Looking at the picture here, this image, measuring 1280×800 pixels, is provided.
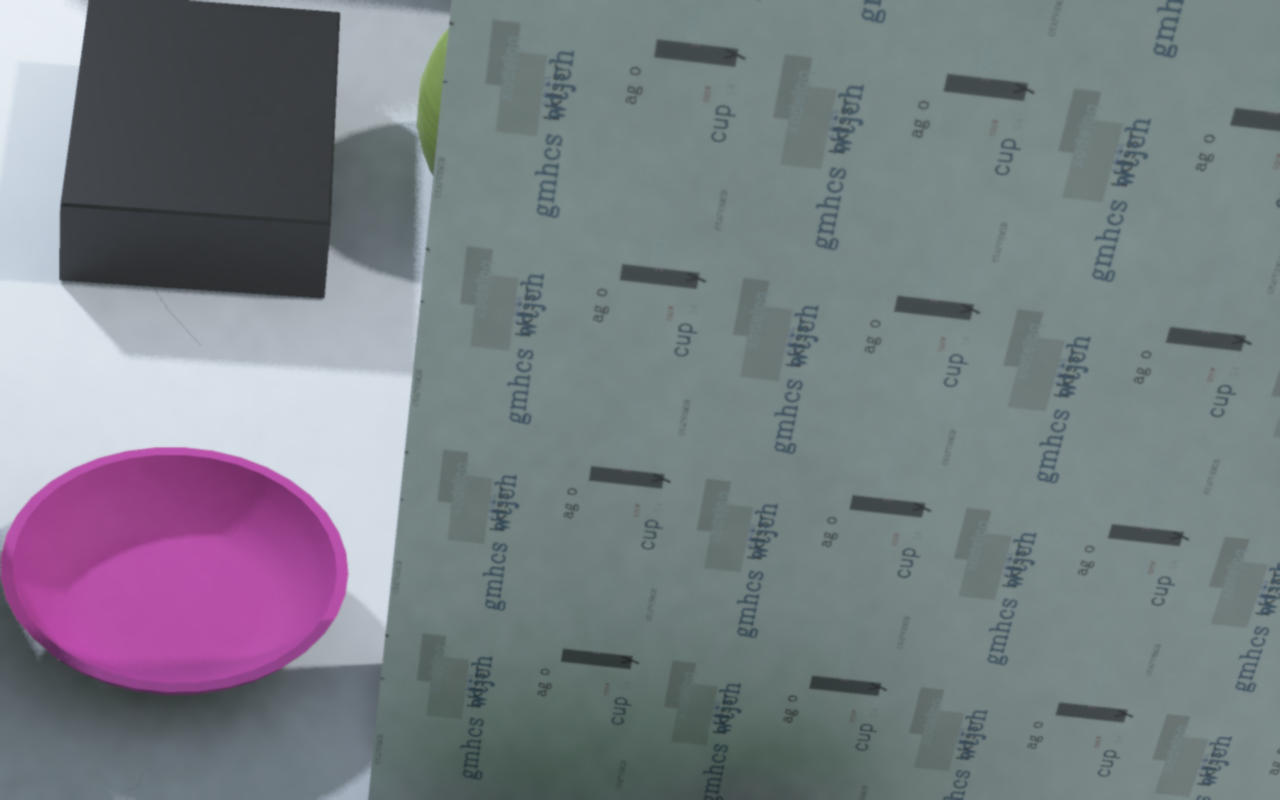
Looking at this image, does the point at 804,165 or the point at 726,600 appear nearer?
the point at 804,165

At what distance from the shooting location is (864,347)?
0.74m

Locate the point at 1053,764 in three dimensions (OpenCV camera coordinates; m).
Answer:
(0.098, 0.086, 0.824)

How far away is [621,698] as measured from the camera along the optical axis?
2.671ft

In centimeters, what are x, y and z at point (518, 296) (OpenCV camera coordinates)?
(-2.6, -2.2, 73.3)

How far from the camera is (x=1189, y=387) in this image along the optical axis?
0.74 m

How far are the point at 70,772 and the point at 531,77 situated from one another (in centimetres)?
24.6

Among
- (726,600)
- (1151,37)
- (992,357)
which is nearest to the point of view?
(1151,37)

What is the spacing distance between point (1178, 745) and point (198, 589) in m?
0.25

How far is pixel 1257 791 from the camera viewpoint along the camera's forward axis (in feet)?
2.72

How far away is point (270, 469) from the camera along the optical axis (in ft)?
2.98

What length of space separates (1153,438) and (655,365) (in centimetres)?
11.0

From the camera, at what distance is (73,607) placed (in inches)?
34.66

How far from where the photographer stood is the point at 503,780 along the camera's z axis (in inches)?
32.85

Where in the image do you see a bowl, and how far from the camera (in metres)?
[174,570], 0.895 metres

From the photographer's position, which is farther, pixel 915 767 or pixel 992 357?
pixel 915 767

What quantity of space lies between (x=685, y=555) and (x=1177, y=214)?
142 millimetres

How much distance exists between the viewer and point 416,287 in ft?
3.27
